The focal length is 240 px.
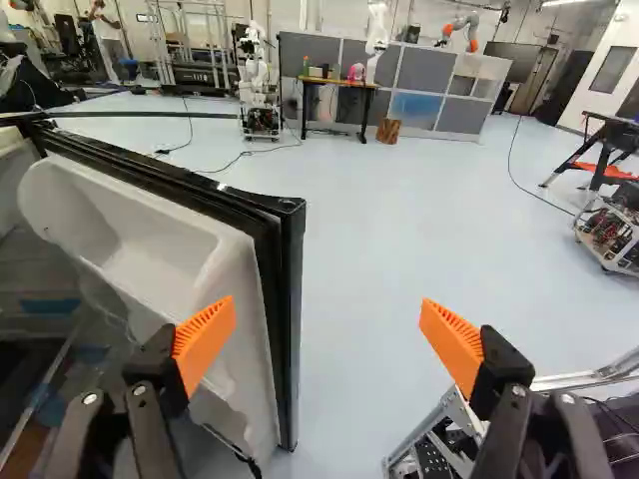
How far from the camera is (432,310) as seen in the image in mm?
166

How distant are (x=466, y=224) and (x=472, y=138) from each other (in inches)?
120.79

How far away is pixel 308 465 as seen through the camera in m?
0.671

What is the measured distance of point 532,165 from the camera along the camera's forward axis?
3.376 meters

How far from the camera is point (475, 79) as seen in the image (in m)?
3.509

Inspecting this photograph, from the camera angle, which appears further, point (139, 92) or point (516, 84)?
point (516, 84)

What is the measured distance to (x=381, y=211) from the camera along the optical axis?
6.290 feet

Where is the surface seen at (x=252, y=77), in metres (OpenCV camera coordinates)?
(-0.864, -1.931, 2.623)

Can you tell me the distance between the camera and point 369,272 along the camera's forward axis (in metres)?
1.343

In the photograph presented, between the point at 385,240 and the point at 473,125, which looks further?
the point at 473,125

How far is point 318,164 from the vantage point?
2604mm

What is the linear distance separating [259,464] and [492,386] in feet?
2.536

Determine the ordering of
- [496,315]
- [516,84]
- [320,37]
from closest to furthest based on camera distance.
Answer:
[496,315] < [320,37] < [516,84]

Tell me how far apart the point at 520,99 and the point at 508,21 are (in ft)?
6.644

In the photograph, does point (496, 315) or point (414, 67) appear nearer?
point (496, 315)

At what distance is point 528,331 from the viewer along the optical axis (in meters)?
1.150

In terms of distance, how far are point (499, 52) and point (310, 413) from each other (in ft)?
30.572

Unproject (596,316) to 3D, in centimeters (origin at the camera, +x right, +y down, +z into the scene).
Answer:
(146.8, 36.5, 126.5)

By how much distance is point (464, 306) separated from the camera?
1.230 m

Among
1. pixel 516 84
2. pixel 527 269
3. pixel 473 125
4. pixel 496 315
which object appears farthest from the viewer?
pixel 516 84

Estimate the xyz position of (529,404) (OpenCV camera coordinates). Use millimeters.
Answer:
(83, 64, 97)

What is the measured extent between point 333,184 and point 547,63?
8.585 meters

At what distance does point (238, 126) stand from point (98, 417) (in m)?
4.062
